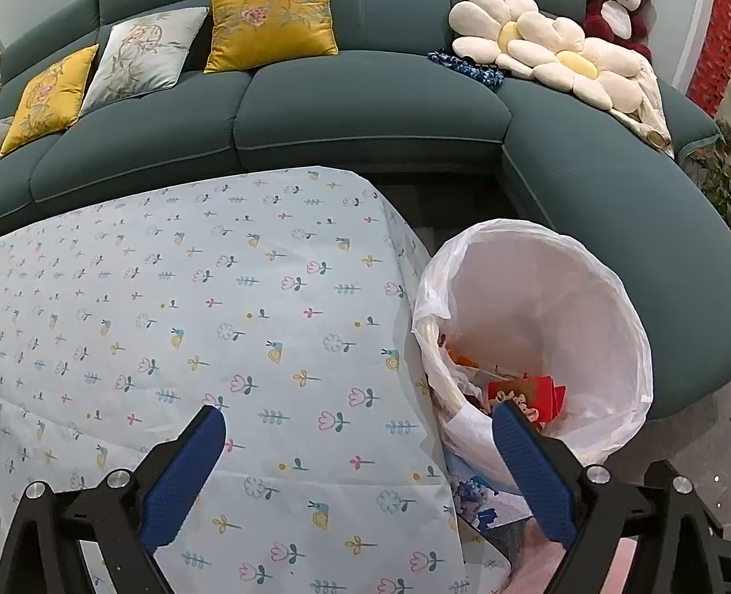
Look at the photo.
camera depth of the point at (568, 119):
71.8 cm
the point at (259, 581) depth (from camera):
17.1 cm
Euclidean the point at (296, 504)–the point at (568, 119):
100.3 cm
